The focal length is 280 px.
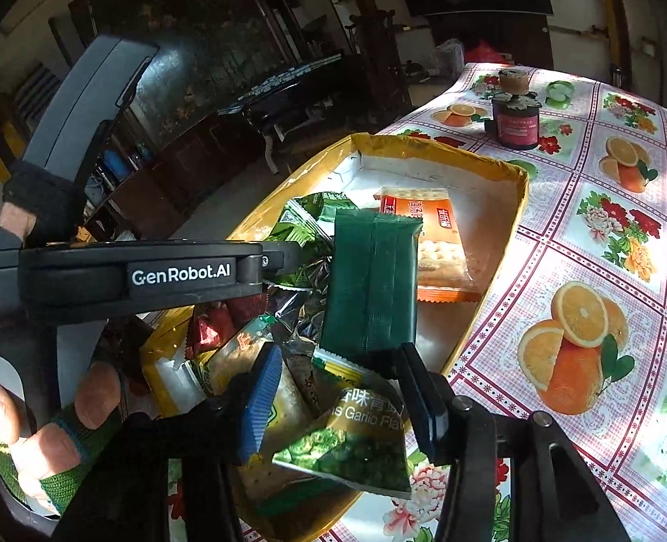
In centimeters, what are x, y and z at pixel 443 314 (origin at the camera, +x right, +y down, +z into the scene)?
(6.9, 2.7, 16.7)

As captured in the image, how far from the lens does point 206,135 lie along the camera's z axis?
2.292 meters

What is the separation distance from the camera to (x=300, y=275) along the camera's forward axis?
179mm

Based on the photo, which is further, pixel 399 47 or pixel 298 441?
pixel 399 47

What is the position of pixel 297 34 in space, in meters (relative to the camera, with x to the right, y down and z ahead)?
(-0.425, -2.668, 2.337)

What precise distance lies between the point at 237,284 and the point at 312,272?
8.8 cm

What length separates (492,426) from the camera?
0.061 m

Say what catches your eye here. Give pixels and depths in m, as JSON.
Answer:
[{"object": "pea packet", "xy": [351, 447], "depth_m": 0.090}]

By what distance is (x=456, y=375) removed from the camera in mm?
141

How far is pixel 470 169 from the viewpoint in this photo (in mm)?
211

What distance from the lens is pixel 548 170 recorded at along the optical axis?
211mm

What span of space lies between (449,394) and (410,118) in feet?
1.306

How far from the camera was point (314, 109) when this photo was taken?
1.683 meters

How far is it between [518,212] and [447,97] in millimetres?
353

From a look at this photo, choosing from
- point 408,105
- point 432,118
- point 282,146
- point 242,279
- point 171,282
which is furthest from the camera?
point 408,105

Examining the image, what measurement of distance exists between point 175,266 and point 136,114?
2928mm

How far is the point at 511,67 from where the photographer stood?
331 mm

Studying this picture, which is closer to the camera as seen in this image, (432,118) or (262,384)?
(262,384)
